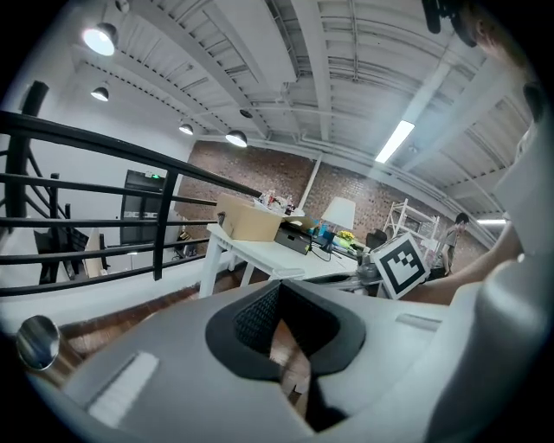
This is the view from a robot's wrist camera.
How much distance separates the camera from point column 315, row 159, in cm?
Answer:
327
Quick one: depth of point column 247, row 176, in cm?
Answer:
403
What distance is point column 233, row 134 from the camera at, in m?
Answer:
2.46
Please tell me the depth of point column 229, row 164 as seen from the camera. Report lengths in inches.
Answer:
169
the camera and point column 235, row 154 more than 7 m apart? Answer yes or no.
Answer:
no
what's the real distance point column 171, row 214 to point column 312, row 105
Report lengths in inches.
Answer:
260
